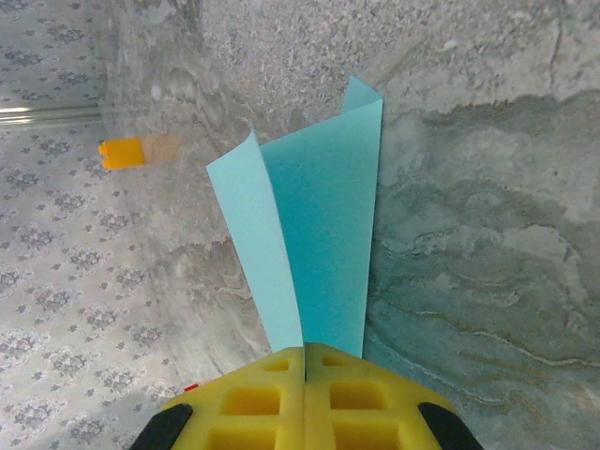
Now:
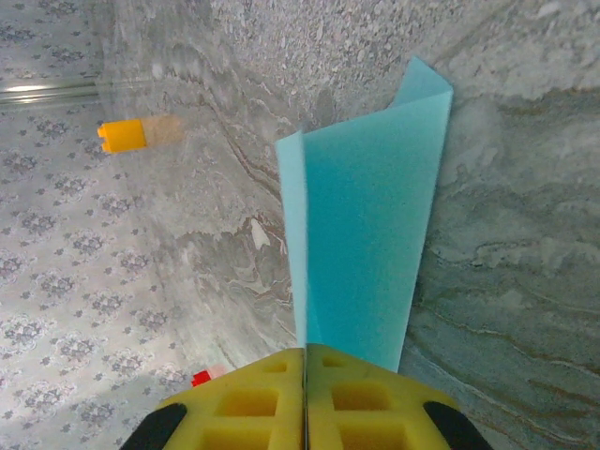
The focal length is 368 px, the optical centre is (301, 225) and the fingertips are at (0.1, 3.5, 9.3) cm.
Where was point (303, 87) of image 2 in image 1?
[279, 106]
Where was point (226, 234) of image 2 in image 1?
[216, 244]
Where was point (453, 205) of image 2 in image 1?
[396, 203]
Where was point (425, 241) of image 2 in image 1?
[373, 235]
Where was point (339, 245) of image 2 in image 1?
[308, 243]
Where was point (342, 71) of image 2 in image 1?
[309, 92]
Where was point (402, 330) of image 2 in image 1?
[362, 320]
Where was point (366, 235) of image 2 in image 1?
[326, 233]
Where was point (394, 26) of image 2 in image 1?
[346, 55]
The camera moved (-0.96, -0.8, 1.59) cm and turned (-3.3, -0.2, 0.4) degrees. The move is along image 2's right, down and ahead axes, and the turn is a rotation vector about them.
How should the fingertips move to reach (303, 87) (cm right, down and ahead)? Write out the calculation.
Match in image 1: (279, 106)
Lens distortion: small
Corrected for the turn = (279, 106) rotated by (3.3, 0.2, -0.4) degrees = (279, 82)
Shift in x = 279 - 303 = -24 px
Pixels from centre = 279 - 301 = -22 px
Depth = (focal length * move right - pixels from centre * move ahead) / shift = (368 * (-0.96) - (-22) * 1.59) / (-24) = (-353.28 - (-34.98)) / (-24) = -318.3 / (-24) = 13.3 cm
Right of the camera = (x - centre x) * depth / focal length = (303 - 301) * 13.3 / 368 = 0.1 cm
Down from the camera = (y - centre y) * depth / focal length = (87 - 225) * 13.3 / 368 = -5.0 cm
Offset = (right, down, depth) - fingertips = (0.1, -5.0, 13.3) - (0.1, 3.5, 9.3) = (0.0, -8.5, 4.0) cm
If I closed now, would that point be between the fingertips? no
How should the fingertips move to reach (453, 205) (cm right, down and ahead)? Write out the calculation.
Match in image 1: (396, 203)
Lens distortion: small
Corrected for the turn = (396, 203) rotated by (3.3, 0.2, -0.4) degrees = (398, 181)
Shift in x = 398 - 453 = -55 px
Pixels from centre = 398 - 301 = 97 px
Depth = (focal length * move right - pixels from centre * move ahead) / shift = (368 * (-0.96) - 97 * 1.59) / (-55) = (-353.28 - 154.23) / (-55) = -507.51 / (-55) = 9.2 cm
Right of the camera = (x - centre x) * depth / focal length = (453 - 301) * 9.2 / 368 = 3.8 cm
Down from the camera = (y - centre y) * depth / focal length = (205 - 225) * 9.2 / 368 = -0.5 cm
Offset = (right, down, depth) - fingertips = (3.8, -0.5, 9.2) - (0.1, 3.5, 9.3) = (3.7, -4.0, -0.1) cm
If I closed now, would that point be between the fingertips? no
